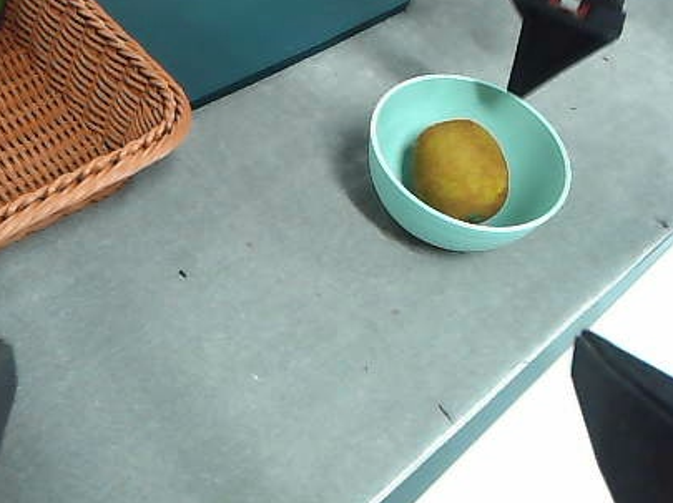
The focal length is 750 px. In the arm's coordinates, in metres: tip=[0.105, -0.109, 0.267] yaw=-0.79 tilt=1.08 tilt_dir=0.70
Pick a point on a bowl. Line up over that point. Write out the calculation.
Bowl: pixel (437, 219)
Where the gripper would land: below the picture
Gap right in the picture ≈ 0.109 m
Gap up in the picture ≈ 0.198 m
Picture right, in the arm's axes = (cos(yaw), sin(yaw)) = (cos(-0.79), sin(-0.79)) = (0.704, -0.710)
Picture up, in the arm's axes = (-sin(yaw), cos(yaw)) = (0.710, 0.704)
Move = gap right × picture right + gap up × picture up = 0.109 × (0.704, -0.710) + 0.198 × (0.710, 0.704) = (0.217, 0.062) m
Target = tip + move = (0.105, -0.109) + (0.217, 0.062) = (0.322, -0.047) m
Length of the move = √(0.217² + 0.062²) = 0.226 m
Lined up before the move (within 0.02 m)? 0.226 ≥ 0.02, so no
